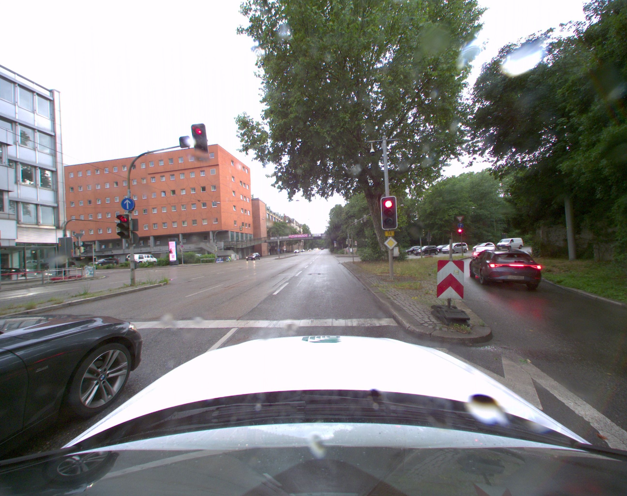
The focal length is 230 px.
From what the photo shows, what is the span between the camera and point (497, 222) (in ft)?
188

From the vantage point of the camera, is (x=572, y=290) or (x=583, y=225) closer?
(x=572, y=290)

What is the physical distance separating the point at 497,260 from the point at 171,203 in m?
67.0

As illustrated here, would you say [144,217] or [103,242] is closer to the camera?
[144,217]

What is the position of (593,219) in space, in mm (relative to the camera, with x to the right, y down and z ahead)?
(16378, -1589, 13954)

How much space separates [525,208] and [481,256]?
13.5 metres

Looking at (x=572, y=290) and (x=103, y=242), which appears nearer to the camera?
(x=572, y=290)

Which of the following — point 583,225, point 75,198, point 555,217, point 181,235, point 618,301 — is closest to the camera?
point 618,301

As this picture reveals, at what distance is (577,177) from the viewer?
7988 millimetres

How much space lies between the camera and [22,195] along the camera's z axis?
2104 centimetres

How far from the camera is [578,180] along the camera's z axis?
769 cm

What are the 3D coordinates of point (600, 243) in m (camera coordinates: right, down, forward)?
(16.65, -0.19, 13.80)

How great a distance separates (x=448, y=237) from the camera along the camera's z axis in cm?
6187

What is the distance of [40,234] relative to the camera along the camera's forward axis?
71.1 feet

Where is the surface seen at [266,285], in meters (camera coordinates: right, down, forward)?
(-2.26, 1.68, 10.35)

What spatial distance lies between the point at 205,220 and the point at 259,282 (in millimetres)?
52917

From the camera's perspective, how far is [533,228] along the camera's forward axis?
65.1 feet

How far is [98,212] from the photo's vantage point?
204 feet

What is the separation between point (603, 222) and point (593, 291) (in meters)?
9.89

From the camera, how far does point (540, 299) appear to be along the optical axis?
22.7 ft

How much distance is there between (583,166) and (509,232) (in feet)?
232

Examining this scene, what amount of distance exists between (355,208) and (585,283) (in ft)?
166

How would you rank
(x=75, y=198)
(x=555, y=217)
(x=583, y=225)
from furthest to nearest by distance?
(x=75, y=198) > (x=555, y=217) > (x=583, y=225)
